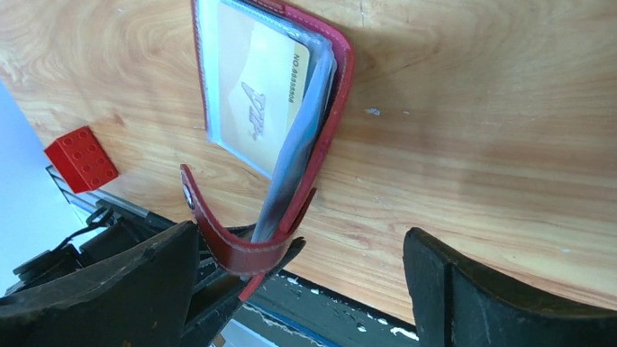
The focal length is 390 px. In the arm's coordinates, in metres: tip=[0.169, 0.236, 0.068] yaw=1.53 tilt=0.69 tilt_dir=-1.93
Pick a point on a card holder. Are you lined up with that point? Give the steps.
Card holder: at (247, 258)
Where the gripper would land if lowered straight down: (374, 165)
Error right in the image ~ -0.009 m
Error up in the image ~ -0.004 m
Image right, in the arm's axes = (cos(yaw), sin(yaw)) = (cos(1.53), sin(1.53)) = (0.041, 0.999)
Image up, in the arm's axes = (-sin(yaw), cos(yaw)) = (-0.999, 0.041)
Move = error right * image right + error up * image up = -0.009 * (0.041, 0.999) + (-0.004) * (-0.999, 0.041) = (0.004, -0.009) m
New position = tip + move = (0.169, 0.236) + (0.004, -0.009) = (0.173, 0.227) m
Distance to move = sqrt(0.004**2 + (-0.009)**2) = 0.010 m
Lined up (within 0.02 m)? 0.010 < 0.02, so yes
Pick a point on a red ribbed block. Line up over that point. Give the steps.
Red ribbed block: at (77, 154)
Where the gripper would land if lowered straight down: (374, 165)
Error right in the image ~ -0.336 m
Error up in the image ~ -0.116 m (as if seen from straight overhead; perspective puts the point's pixel above the landing spot)
Image right, in the arm's axes = (cos(yaw), sin(yaw)) = (cos(1.53), sin(1.53)) = (0.041, 0.999)
Image up, in the arm's axes = (-sin(yaw), cos(yaw)) = (-0.999, 0.041)
Move = error right * image right + error up * image up = -0.336 * (0.041, 0.999) + (-0.116) * (-0.999, 0.041) = (0.102, -0.340) m
New position = tip + move = (0.169, 0.236) + (0.102, -0.340) = (0.271, -0.104) m
Distance to move = sqrt(0.102**2 + (-0.340)**2) = 0.355 m
Lined up before moving (within 0.02 m)? 0.355 >= 0.02, so no
